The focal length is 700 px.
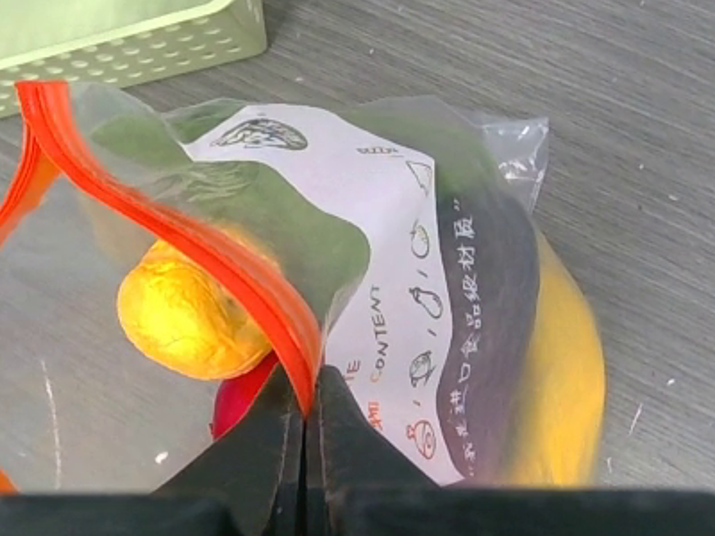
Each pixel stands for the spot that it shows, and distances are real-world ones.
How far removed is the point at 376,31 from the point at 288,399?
309 mm

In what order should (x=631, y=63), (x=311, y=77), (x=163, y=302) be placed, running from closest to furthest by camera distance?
(x=163, y=302), (x=631, y=63), (x=311, y=77)

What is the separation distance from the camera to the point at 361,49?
0.388 m

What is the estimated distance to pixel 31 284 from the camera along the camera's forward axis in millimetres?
416

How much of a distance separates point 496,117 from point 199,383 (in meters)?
0.218

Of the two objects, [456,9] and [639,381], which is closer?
[639,381]

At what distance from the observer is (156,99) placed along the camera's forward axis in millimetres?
407

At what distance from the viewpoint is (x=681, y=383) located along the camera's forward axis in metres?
0.352

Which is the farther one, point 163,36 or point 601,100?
point 601,100

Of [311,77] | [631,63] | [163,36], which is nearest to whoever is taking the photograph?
[163,36]

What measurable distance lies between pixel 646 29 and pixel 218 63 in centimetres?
22.4

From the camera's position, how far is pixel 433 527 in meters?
0.033

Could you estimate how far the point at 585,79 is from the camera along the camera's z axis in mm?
367

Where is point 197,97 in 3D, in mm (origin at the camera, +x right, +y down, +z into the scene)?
(-93, -98, 403)

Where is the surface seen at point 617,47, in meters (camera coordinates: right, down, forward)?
(0.131, -0.111, 0.365)

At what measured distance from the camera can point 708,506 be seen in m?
0.035

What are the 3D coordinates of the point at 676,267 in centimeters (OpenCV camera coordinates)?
(15.7, 0.0, 35.5)

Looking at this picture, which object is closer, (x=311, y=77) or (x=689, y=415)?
(x=689, y=415)

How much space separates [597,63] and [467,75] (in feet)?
0.213

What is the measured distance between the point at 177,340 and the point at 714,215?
0.269 m

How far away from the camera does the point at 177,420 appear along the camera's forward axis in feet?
1.299

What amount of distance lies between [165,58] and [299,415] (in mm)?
303

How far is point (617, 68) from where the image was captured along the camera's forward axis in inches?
14.35
